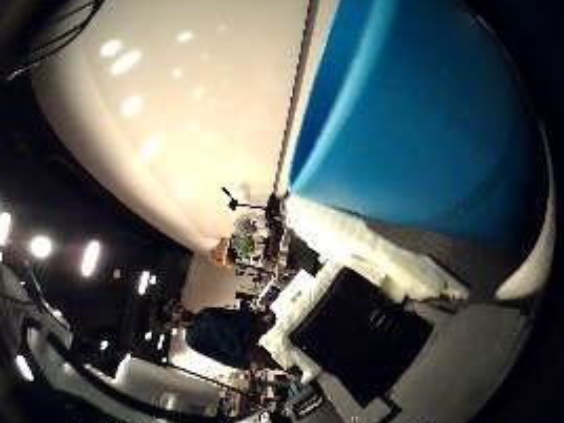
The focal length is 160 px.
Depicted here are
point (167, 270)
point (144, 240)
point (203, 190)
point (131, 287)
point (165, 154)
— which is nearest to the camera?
point (165, 154)

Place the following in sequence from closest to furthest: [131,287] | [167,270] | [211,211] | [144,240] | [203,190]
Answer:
1. [203,190]
2. [211,211]
3. [131,287]
4. [144,240]
5. [167,270]

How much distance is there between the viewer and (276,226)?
176.6 cm

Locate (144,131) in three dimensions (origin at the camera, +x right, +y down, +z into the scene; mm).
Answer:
(-1086, -652, 914)

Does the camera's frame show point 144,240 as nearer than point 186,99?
No

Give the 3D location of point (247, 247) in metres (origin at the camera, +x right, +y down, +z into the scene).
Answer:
(-0.363, 0.381, 1.647)

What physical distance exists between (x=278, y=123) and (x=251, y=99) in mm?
189

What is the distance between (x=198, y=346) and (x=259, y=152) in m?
1.827

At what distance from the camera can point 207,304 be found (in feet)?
16.221

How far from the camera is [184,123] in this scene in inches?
33.37

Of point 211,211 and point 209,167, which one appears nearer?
point 209,167

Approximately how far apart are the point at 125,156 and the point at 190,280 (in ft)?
17.855

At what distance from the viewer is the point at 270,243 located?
1.707 metres

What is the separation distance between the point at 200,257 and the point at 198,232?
322.1 cm

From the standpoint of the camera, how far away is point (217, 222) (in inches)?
89.99

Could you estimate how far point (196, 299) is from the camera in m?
4.941

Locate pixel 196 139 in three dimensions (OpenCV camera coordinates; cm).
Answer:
(-58.7, -50.6, 96.9)

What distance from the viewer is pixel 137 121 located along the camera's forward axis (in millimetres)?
819

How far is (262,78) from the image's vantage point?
591 mm

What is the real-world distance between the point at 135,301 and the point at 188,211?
324.7 cm

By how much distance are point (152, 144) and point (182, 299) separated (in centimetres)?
608.6

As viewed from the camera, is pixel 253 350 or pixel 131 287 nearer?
pixel 253 350

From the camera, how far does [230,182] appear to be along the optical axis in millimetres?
1357
